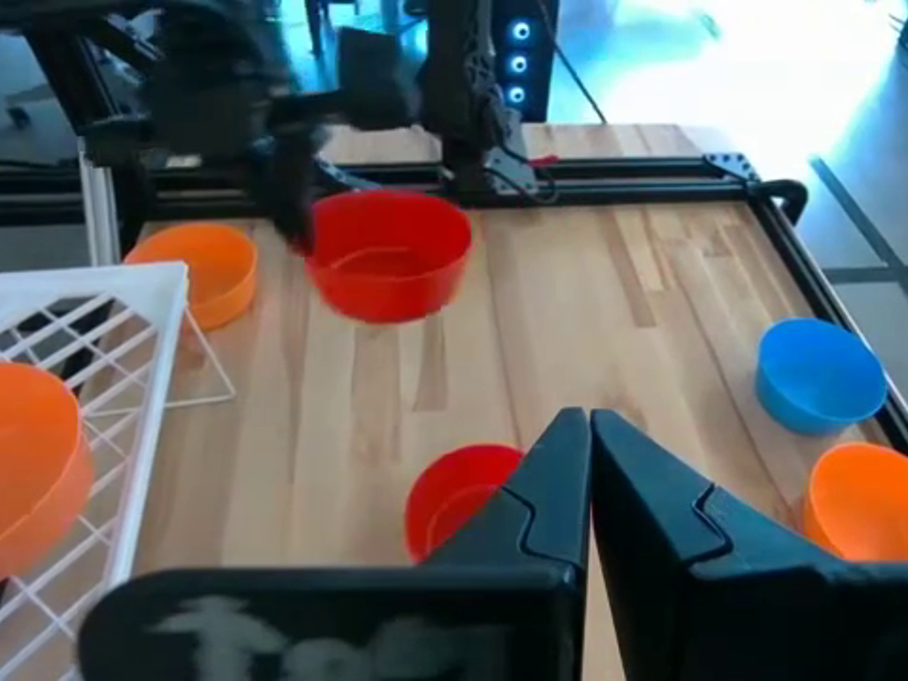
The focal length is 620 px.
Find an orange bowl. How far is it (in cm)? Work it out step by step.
Position in the image: (14, 453)
Edges: (17, 366), (17, 574)
Size in pixels = 574 - 366 = 208 px
Real size ≈ 10.6 cm
Depth = focal length × real size / size in pixels = 620 × 10.6 / 208 = 31.6 cm
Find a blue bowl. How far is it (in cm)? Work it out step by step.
Position in the image: (821, 381)
Edges: (757, 376), (884, 376)
Size in pixels = 884 - 757 = 127 px
Real size ≈ 12.0 cm
Depth = focal length × real size / size in pixels = 620 × 12.0 / 127 = 58.6 cm
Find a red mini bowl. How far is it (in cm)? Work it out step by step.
Position in the image: (392, 235)
Edges: (307, 257), (464, 257)
Size in pixels = 464 - 307 = 157 px
Real size ≈ 10.7 cm
Depth = focal length × real size / size in pixels = 620 × 10.7 / 157 = 42.3 cm
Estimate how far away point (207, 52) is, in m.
0.313
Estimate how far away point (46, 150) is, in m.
2.133
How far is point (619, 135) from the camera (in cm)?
86.5
